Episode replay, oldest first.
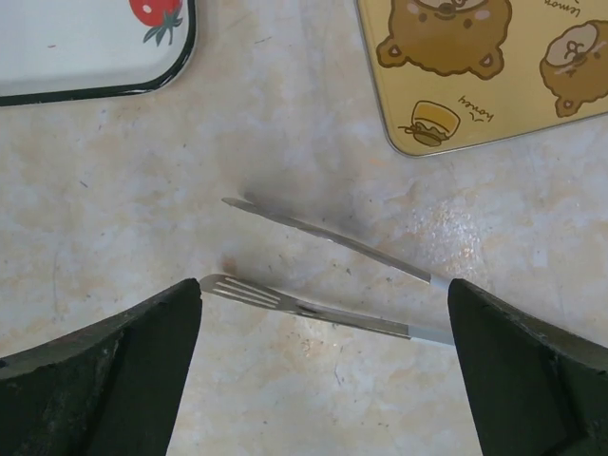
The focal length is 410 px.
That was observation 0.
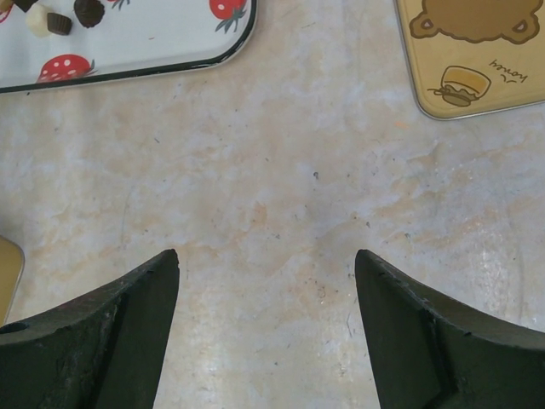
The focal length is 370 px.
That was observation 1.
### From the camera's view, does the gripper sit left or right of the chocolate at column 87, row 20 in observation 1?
right

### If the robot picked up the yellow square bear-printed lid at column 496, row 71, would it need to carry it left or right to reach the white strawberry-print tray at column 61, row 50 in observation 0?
left

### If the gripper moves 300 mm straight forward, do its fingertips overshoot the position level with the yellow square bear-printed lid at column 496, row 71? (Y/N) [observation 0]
Y

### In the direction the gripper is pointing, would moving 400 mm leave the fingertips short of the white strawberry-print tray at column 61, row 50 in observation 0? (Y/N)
N

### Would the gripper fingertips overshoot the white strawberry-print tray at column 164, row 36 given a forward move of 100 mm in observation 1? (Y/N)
N

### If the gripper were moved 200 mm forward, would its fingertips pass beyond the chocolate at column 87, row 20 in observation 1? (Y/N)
N

